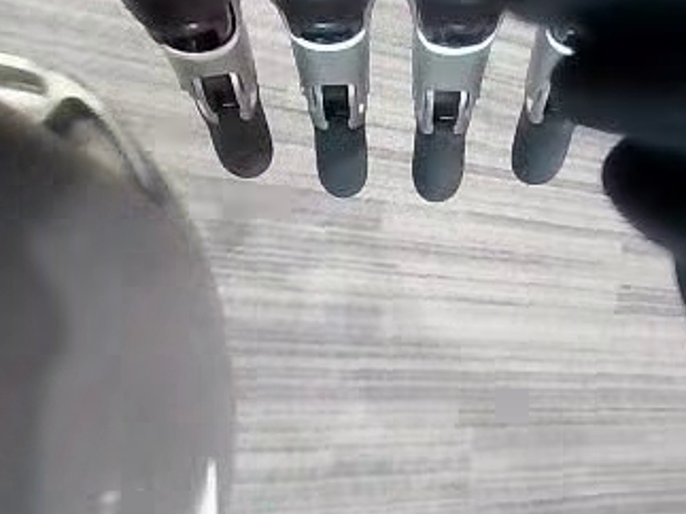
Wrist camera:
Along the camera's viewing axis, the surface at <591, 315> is seventy-two centimetres out.
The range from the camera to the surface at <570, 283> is seventy-one centimetres.
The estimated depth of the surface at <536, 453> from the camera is sixty-eight centimetres.
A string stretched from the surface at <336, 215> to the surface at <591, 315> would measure thirty-two centimetres.
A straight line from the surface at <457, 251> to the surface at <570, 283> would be fifteen centimetres long.
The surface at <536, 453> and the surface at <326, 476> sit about twenty-four centimetres from each other.
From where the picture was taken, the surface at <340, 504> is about sixty centimetres away.
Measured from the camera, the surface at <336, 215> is sixty-three centimetres away.
